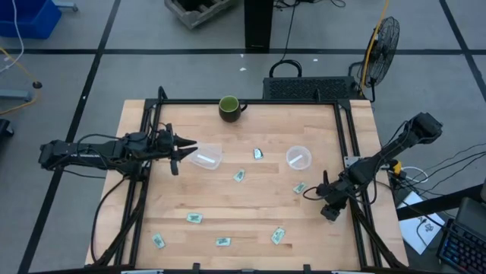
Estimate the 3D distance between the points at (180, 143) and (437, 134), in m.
0.808
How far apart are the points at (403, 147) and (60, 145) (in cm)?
105.7
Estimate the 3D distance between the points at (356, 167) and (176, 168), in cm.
59.0
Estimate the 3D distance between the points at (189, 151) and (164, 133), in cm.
10.7
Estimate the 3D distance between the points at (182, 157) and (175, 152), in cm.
4.4
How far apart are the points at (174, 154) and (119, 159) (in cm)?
16.6
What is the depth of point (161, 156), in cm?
80.5
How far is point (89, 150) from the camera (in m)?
0.767
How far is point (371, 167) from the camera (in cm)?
78.2
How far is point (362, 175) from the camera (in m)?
0.794
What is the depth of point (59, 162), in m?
0.788
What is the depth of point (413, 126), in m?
0.750
